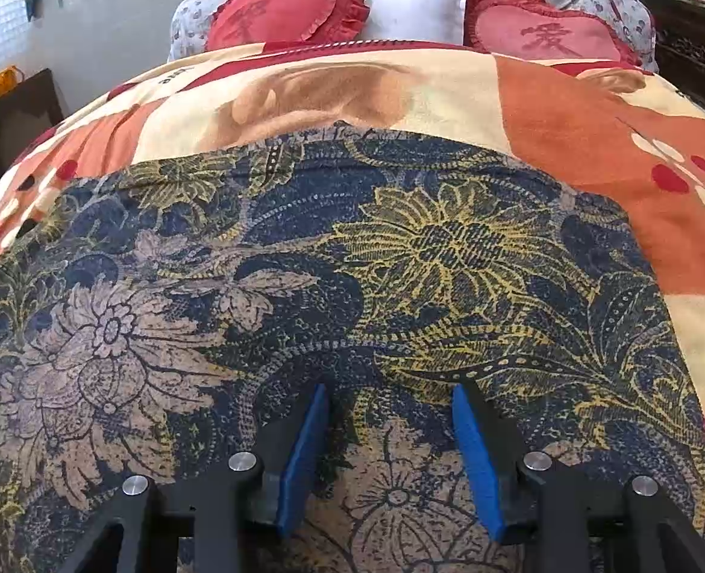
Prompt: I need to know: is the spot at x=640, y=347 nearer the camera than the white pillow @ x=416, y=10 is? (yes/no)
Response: yes

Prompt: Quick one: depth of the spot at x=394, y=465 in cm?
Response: approximately 10 cm

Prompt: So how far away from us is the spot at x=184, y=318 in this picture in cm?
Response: approximately 14 cm

